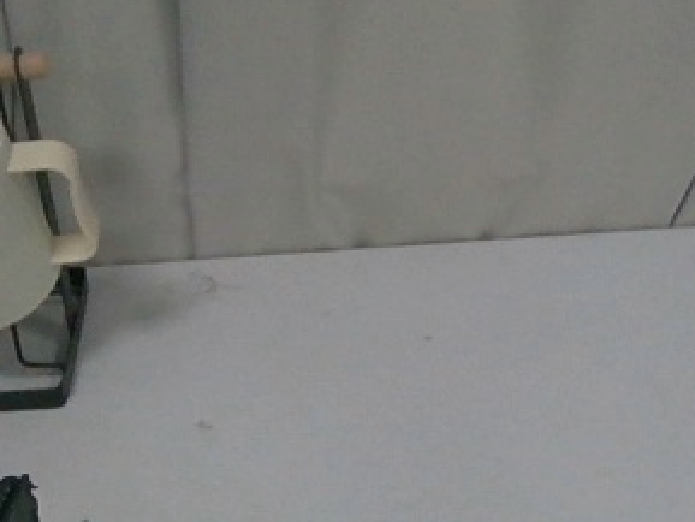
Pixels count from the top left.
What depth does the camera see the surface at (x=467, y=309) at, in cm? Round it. 61 cm, roughly.
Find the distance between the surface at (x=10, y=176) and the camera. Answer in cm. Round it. Close to 44 cm.
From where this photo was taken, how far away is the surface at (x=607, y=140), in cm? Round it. Roughly 63 cm from the viewpoint.
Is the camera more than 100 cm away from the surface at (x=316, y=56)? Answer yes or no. No
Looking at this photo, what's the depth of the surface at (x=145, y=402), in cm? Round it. It's about 53 cm away.
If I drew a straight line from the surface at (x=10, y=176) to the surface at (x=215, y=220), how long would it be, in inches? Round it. I'd say 8 in.
